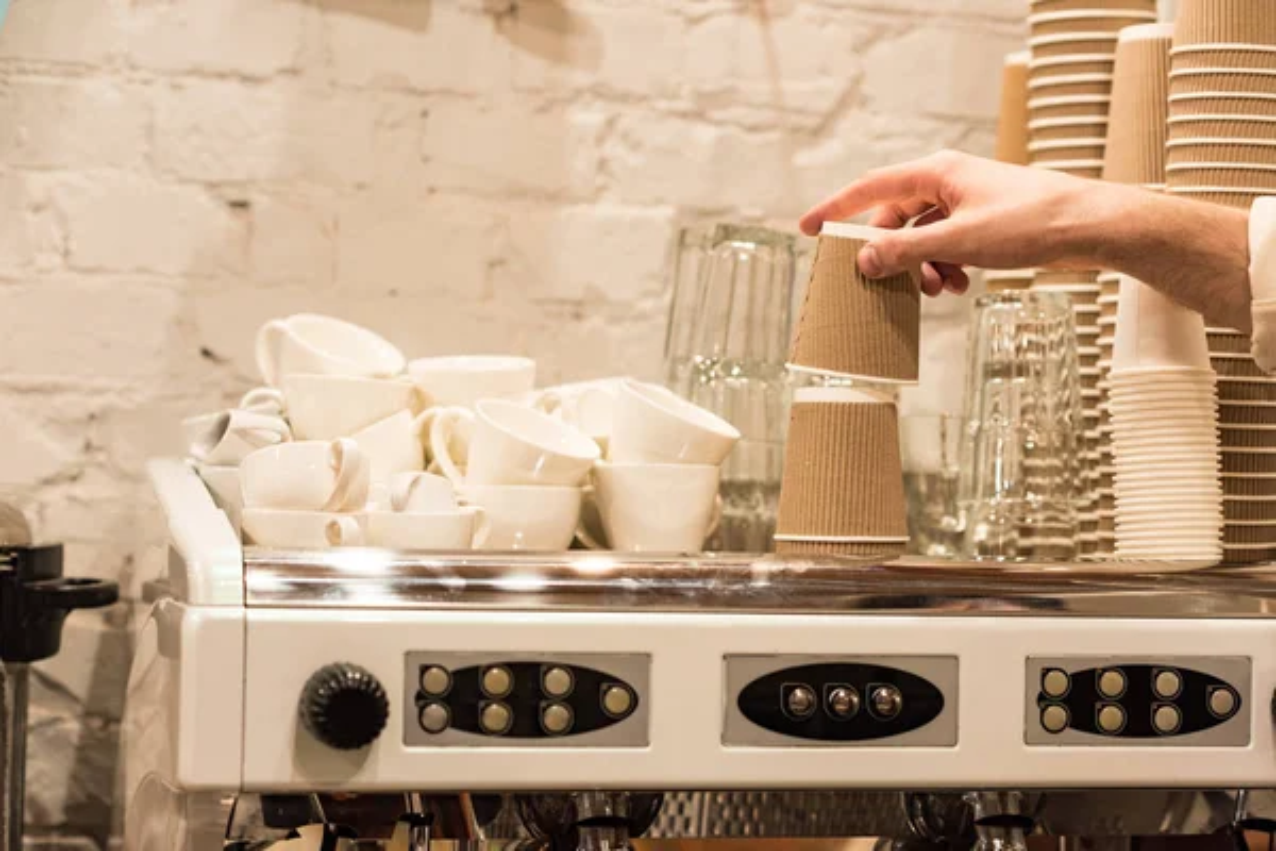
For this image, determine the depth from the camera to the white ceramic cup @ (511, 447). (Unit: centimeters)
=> 138.9 centimeters
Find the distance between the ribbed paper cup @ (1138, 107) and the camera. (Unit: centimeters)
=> 156.7 centimeters
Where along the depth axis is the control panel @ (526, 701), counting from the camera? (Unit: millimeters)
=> 1204 millimeters
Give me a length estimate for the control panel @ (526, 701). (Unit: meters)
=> 0.119 meters
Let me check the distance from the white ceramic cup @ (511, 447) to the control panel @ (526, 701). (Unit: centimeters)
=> 22.3 centimeters
